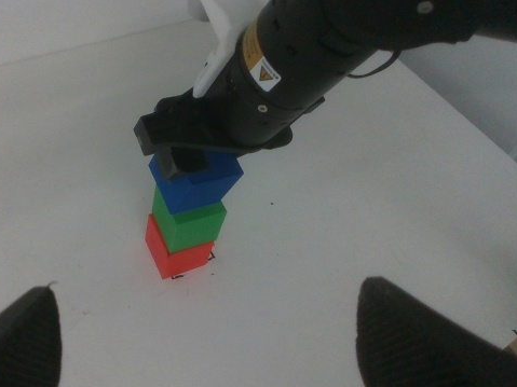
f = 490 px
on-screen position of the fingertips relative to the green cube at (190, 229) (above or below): Below.
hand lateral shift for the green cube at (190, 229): Left: 0.5 cm.
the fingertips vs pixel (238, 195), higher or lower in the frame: Lower.
